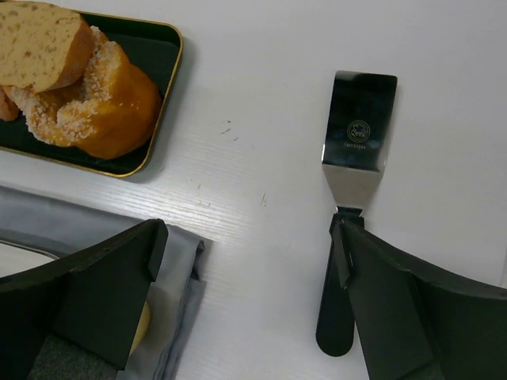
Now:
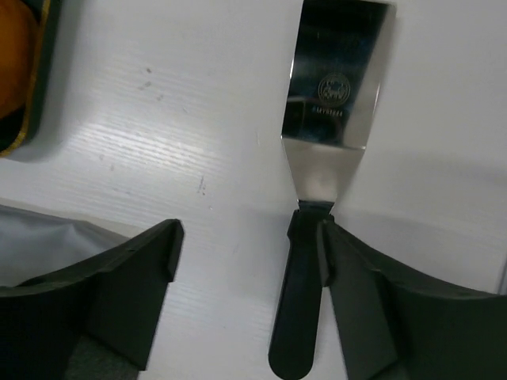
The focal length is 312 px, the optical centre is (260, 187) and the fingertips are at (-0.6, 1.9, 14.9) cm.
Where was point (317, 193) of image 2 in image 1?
[350, 202]
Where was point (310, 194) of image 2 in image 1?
[344, 202]
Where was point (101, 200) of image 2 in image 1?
[187, 210]
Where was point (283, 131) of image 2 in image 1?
[324, 160]
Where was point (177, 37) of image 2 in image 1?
[249, 100]
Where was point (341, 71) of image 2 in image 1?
[363, 119]
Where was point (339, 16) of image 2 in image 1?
[359, 84]
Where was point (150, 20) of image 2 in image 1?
[231, 91]
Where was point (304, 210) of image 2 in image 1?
[341, 213]
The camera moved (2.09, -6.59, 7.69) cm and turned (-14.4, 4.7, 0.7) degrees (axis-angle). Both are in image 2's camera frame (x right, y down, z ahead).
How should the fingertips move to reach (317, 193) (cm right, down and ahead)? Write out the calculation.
In image 1: (350, 202)
Lens distortion: small
With the camera's turn undone = (350, 202) rotated by (14.4, -4.7, -0.7) degrees = (324, 122)
Parallax in y = 122 − 193 = -71 px
Pixels from centre = 122 − 187 = -65 px
Depth = (focal length × move down − pixels from centre × move ahead) ÷ parallax = (312 × (-6.59) − (-65) × 7.69) ÷ (-71) = (-2056.08 − (-499.85)) ÷ (-71) = -1556.23 ÷ (-71) = 21.9 cm
Right of the camera = (x − centre x) × depth ÷ focal length = (317 − 260) × 21.9 ÷ 312 = 4.0 cm
Down from the camera = (y − centre y) × depth ÷ focal length = (193 − 187) × 21.9 ÷ 312 = 0.4 cm
From the fingertips = (right, down, depth) − fingertips = (4.0, 0.4, 21.9) − (-0.6, 1.9, 14.9) = (4.6, -1.5, 7.0) cm
Between the fingers? no
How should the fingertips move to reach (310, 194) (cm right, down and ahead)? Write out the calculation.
In image 1: (344, 202)
Lens distortion: small
With the camera's turn undone = (344, 202) rotated by (14.4, -4.7, -0.7) degrees = (318, 122)
Parallax in y = 122 − 194 = -72 px
Pixels from centre = 122 − 187 = -65 px
Depth = (focal length × move down − pixels from centre × move ahead) ÷ parallax = (312 × (-6.59) − (-65) × 7.69) ÷ (-72) = (-2056.08 − (-499.85)) ÷ (-72) = -1556.23 ÷ (-72) = 21.6 cm
Right of the camera = (x − centre x) × depth ÷ focal length = (310 − 260) × 21.6 ÷ 312 = 3.5 cm
Down from the camera = (y − centre y) × depth ÷ focal length = (194 − 187) × 21.6 ÷ 312 = 0.5 cm
From the fingertips = (right, down, depth) − fingertips = (3.5, 0.5, 21.6) − (-0.6, 1.9, 14.9) = (4.1, -1.4, 6.7) cm
Between the fingers? no
